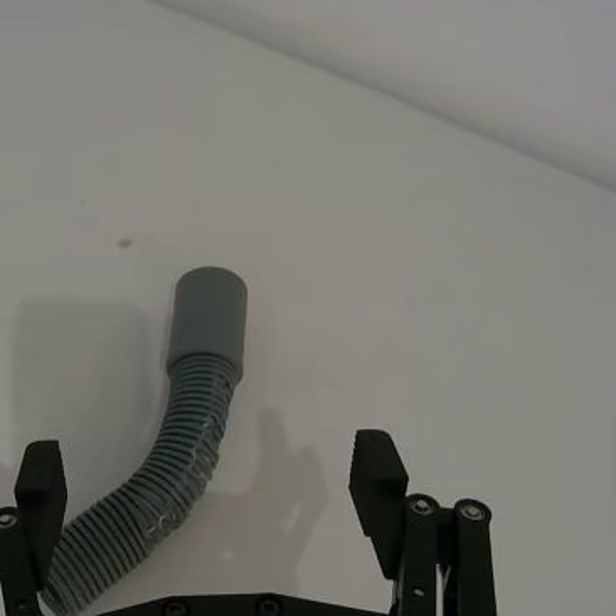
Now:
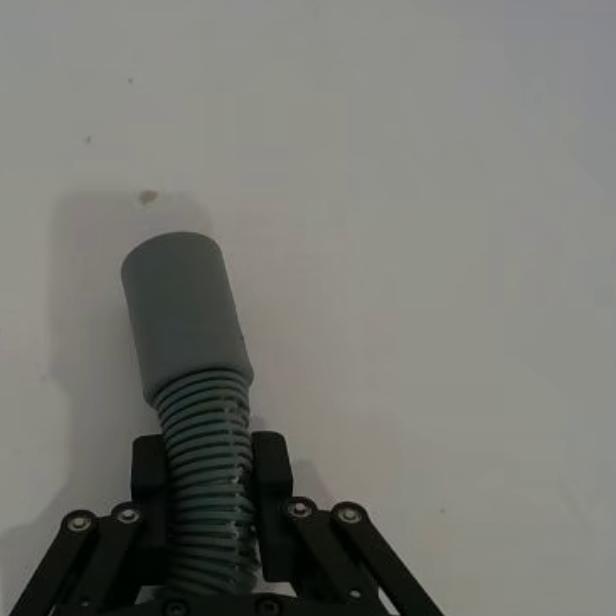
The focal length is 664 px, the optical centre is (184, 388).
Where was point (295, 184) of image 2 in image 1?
[229, 243]
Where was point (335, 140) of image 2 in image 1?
[260, 216]
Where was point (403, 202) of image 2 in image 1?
[304, 262]
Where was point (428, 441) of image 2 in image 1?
[309, 423]
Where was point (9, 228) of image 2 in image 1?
[21, 256]
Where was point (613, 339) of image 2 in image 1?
[443, 365]
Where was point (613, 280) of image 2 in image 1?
[446, 326]
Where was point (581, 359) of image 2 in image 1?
[420, 376]
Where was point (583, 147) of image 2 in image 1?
[433, 236]
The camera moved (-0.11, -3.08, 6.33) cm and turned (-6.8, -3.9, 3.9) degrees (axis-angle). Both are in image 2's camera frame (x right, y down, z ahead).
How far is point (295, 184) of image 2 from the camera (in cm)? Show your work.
Match in image 1: (229, 243)
Lens distortion: small
Corrected for the turn = (229, 243) rotated by (6.8, 3.9, -3.9) degrees = (264, 152)
Shift in y = 152 - 184 = -32 px
Pixels from centre = 152 - 388 = -236 px
Depth = (focal length × move down - pixels from centre × move ahead) / shift = (664 × (-3.08) - (-236) × 6.33) / (-32) = (-2045.12 - (-1493.88)) / (-32) = -551.24 / (-32) = 17.2 cm
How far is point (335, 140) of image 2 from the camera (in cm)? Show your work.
Match in image 1: (260, 216)
Lens distortion: small
Corrected for the turn = (260, 216) rotated by (6.8, 3.9, -3.9) degrees = (295, 120)
Shift in x = 295 - 335 = -40 px
Pixels from centre = 295 - 184 = 111 px
Depth = (focal length × move right - pixels from centre × move ahead) / shift = (664 × (-0.11) - 111 × 6.33) / (-40) = (-73.04 - 702.63) / (-40) = -775.67 / (-40) = 19.4 cm
